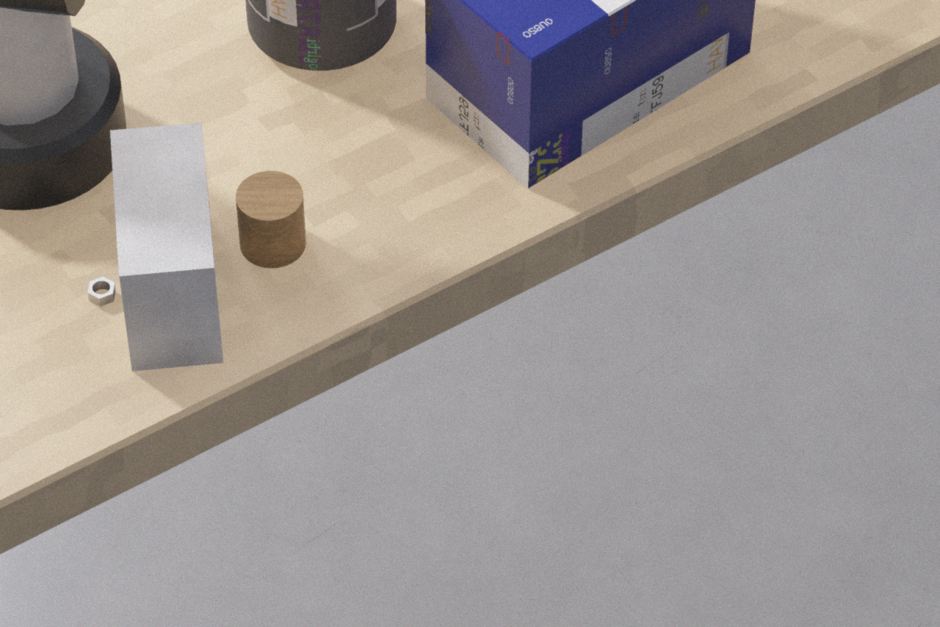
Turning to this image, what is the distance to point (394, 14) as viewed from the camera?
121.5 cm

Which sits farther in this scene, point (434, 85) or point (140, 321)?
point (434, 85)

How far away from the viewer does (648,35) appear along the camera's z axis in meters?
1.159

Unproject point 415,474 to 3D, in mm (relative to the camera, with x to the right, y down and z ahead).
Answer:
(-38, 113, 2065)

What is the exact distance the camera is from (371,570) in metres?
2.012

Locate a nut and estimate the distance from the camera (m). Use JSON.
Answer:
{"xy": [99, 285], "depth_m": 1.135}

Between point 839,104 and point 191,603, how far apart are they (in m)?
0.897

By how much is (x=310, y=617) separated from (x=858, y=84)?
873mm

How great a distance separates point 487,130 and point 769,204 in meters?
1.080

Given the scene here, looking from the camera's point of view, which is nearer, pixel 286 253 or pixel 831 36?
pixel 286 253

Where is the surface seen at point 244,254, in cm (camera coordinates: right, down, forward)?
(-8.7, -2.3, 114.5)

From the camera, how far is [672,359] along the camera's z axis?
2132 millimetres

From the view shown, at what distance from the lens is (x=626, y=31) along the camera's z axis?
1.146 m

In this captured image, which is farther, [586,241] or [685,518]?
[685,518]

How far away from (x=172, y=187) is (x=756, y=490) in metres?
1.023

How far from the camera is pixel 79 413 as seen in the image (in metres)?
1.097

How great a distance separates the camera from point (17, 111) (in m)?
1.139

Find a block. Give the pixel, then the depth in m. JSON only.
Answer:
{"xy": [165, 247], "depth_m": 1.077}

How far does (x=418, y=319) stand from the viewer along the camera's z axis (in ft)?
3.753
